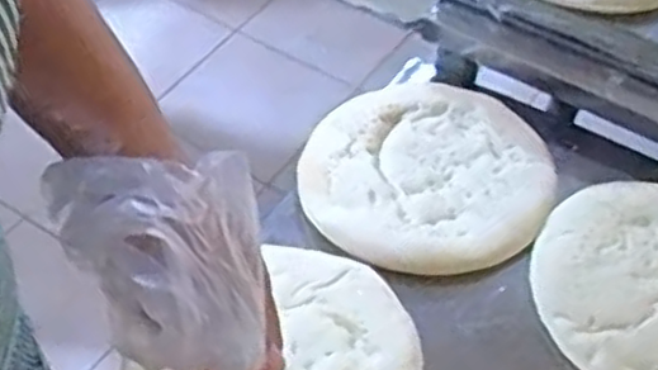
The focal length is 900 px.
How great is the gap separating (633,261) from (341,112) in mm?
267

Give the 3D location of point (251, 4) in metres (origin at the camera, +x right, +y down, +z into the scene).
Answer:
(-0.170, -0.396, 1.999)

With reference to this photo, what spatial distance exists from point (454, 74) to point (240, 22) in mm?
1187

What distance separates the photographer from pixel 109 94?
0.42 m

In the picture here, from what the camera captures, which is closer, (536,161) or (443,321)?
(443,321)

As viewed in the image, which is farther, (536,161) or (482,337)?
(536,161)

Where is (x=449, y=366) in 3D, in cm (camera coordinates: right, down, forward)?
(8.2, 12.3, 60.5)

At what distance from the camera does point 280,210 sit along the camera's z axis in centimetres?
71.5

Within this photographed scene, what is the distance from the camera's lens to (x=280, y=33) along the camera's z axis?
1907 millimetres

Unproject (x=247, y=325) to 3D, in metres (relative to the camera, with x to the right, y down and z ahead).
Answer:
(-0.035, 0.060, 0.386)

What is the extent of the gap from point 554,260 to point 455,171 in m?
0.11

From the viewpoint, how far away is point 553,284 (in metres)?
0.65

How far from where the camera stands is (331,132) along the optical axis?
2.451 feet

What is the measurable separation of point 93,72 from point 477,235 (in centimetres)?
34.8

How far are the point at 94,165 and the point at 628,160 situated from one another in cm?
51.2

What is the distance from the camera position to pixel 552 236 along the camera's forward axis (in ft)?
2.19

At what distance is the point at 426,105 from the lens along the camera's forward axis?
0.77 meters

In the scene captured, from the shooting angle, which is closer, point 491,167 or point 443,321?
point 443,321

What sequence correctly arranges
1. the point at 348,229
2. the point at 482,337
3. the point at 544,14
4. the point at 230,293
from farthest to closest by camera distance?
the point at 544,14, the point at 348,229, the point at 482,337, the point at 230,293

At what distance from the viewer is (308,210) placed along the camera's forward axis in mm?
702

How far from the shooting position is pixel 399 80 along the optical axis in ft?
2.67

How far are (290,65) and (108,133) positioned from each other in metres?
1.46

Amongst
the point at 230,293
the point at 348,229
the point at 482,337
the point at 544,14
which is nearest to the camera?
the point at 230,293
